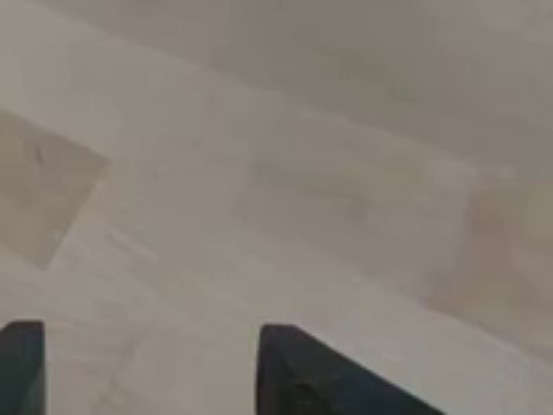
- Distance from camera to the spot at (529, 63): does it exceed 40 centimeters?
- No.
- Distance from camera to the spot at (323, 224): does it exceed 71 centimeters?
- No.
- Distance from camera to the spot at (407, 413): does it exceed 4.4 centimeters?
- Yes.
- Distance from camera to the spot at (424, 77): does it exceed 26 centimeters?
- Yes.
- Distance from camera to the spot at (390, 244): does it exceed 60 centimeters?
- No.
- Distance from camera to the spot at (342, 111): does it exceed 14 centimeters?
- Yes.
